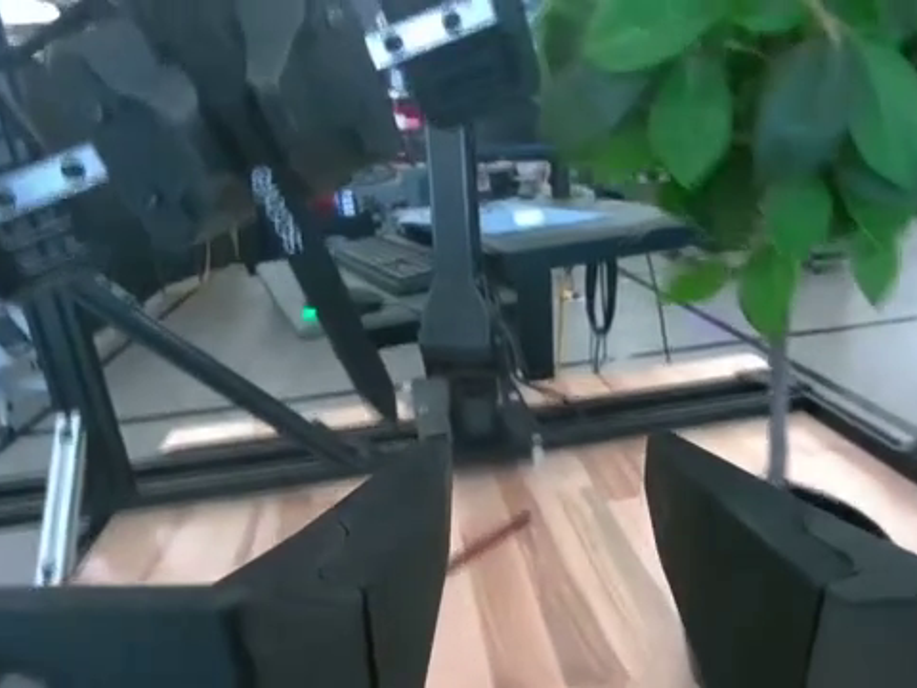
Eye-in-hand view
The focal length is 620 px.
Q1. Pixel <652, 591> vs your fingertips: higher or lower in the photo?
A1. Pixel <652, 591> is lower in the photo.

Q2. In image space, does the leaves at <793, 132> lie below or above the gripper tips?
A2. The leaves at <793, 132> appears above the gripper tips in the frame.

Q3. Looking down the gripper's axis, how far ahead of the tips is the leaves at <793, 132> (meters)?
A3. Approximately 0.104 meters.

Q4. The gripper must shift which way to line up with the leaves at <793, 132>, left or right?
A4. Should be right.

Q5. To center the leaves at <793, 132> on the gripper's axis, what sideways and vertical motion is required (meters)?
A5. Move 0.083 meters to the right and 0.051 meters up.

